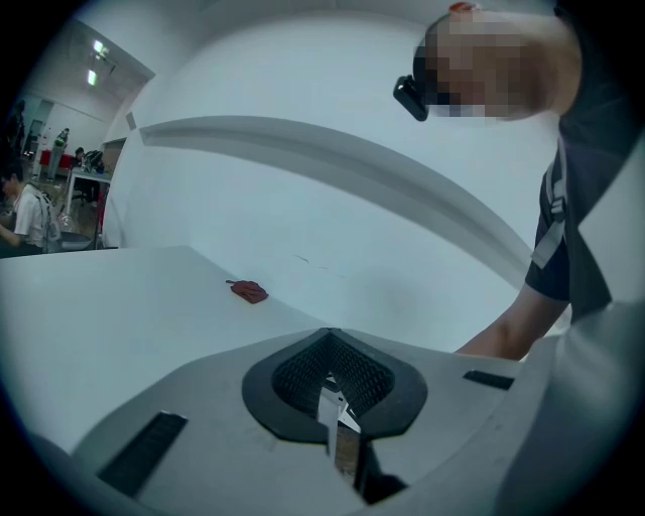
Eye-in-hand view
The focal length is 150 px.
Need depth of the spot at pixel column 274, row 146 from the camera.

The image puts the spot at pixel column 274, row 146 at a depth of 57.5 centimetres.

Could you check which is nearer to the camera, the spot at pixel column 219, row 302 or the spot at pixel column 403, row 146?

Of the spot at pixel column 219, row 302 and the spot at pixel column 403, row 146, nearest the camera position is the spot at pixel column 403, row 146.

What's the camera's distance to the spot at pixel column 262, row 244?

Seen from the camera, the spot at pixel column 262, row 244 lies at a depth of 63.3 centimetres.

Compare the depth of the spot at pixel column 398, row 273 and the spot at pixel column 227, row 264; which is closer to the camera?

For the spot at pixel column 398, row 273 versus the spot at pixel column 227, row 264, closer to the camera is the spot at pixel column 398, row 273.

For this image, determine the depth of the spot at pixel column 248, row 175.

The distance from the camera to the spot at pixel column 248, row 175 comes out to 60.6 centimetres.

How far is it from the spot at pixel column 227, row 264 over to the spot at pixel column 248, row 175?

The spot at pixel column 248, row 175 lies at a distance from the spot at pixel column 227, row 264 of about 43.2 centimetres.

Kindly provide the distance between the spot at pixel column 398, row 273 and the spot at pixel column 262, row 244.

Between the spot at pixel column 398, row 273 and the spot at pixel column 262, row 244, the distance is 57.8 centimetres.

